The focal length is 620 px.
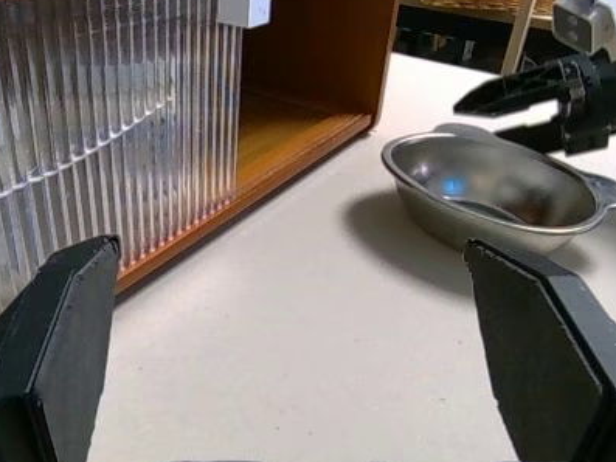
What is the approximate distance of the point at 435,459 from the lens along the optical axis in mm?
249

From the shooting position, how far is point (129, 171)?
0.933 feet

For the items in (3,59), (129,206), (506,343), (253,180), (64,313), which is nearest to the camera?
(64,313)

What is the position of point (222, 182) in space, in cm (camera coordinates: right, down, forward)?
(-5.1, -2.9, 35.9)

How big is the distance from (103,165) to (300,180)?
0.707ft

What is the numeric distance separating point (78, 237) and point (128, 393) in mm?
73

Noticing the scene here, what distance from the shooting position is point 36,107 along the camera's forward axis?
8.99 inches

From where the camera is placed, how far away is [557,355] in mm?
83

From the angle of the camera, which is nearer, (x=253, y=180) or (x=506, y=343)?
(x=506, y=343)

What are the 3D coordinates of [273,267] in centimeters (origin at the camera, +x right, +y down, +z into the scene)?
(-2.0, 2.2, 36.0)

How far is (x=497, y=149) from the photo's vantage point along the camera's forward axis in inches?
17.73

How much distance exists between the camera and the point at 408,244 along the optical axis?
1.300ft

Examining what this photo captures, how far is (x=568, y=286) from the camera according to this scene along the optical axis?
0.289 ft

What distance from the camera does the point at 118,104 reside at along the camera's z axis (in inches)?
10.47

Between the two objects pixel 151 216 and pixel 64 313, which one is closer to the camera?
pixel 64 313

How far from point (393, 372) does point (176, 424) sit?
0.343 ft

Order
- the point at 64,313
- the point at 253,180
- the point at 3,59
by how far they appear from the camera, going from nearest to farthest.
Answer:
the point at 64,313, the point at 3,59, the point at 253,180

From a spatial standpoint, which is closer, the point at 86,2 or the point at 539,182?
the point at 86,2

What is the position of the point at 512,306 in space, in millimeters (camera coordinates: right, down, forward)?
(31, 12, 96)

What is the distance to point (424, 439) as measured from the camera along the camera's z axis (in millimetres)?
258

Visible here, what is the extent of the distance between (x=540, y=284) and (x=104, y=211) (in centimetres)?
22.9

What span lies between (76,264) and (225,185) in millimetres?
279

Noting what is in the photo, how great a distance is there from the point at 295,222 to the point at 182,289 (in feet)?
0.346
